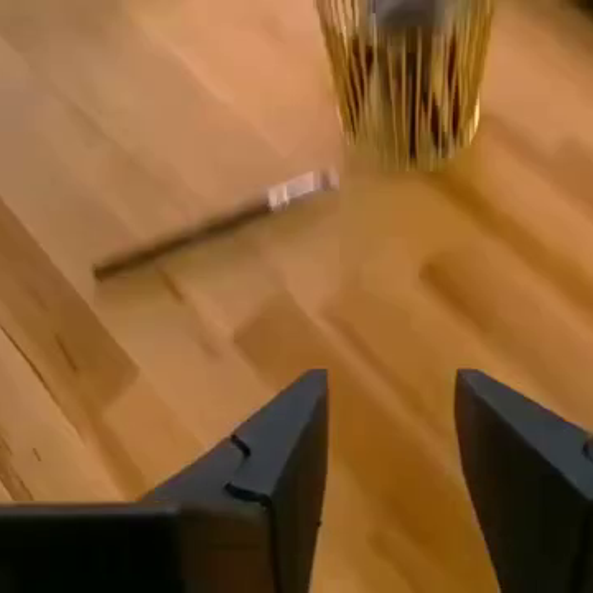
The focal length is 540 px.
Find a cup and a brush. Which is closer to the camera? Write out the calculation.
Cup: pixel (406, 74), depth ≈ 23.3 cm
Brush: pixel (216, 223), depth ≈ 29.1 cm
Depths: 23.3 < 29.1
Closer: cup
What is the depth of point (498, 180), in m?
0.28
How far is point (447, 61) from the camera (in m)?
0.23
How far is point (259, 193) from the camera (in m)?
0.29
